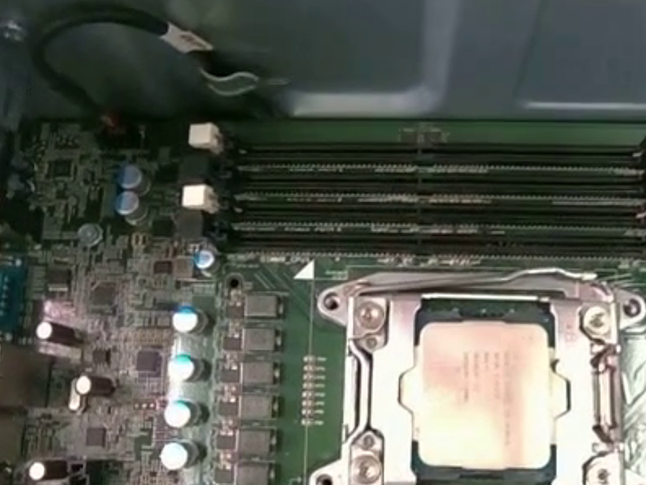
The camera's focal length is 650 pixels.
In this photo, does pixel (17, 451) lie less than 40 cm from the point the shot was taken from? True or false?
Answer: true
Where along the depth axis is the cpu seen at (484, 393), counting from the camera? In cm, please. No need to be exact.
Answer: ~18 cm
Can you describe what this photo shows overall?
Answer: This is a close view of the inside of a computer, looking at its circuit board. A processor sits in a metal frame at the lower right, with a row of long dark memory slots above it. Small cylindrical components and chips crowd the left side, and a dark cable loops at the upper left.
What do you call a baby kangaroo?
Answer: A joey
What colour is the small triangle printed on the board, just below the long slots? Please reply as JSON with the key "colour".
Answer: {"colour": "white"}
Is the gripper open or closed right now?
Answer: Can't tell; no gripper is visible.
What depth would a depth sensor at the camera report for pixel (288, 235)? In cm, please. No need to be exact.
Answer: ~21 cm
Distance, the cpu seen at (484, 393) to pixel (305, 337)? In cm, please. No need to be exact.
Answer: ~6 cm
